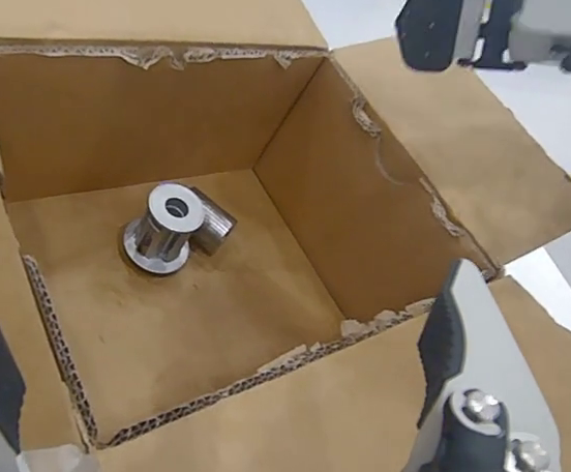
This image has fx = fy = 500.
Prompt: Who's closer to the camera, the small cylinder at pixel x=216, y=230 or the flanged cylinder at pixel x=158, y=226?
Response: The flanged cylinder.

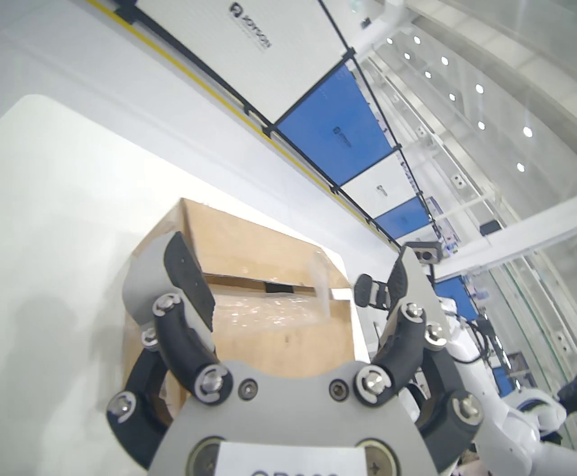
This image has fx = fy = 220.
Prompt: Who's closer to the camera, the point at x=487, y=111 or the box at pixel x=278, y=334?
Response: The box at pixel x=278, y=334.

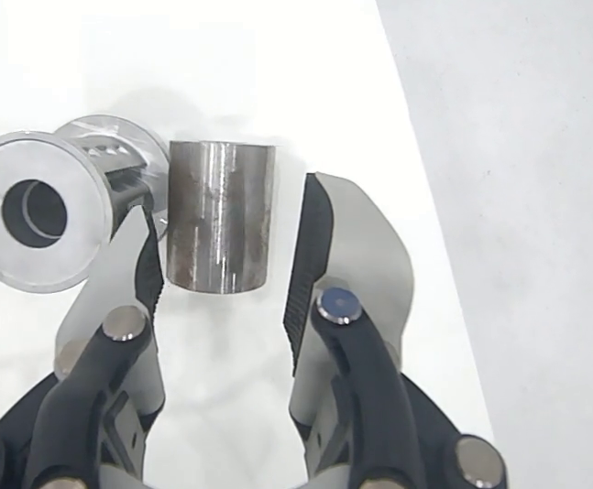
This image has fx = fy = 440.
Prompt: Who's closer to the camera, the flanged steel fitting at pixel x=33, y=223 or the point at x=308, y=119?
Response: The flanged steel fitting at pixel x=33, y=223.

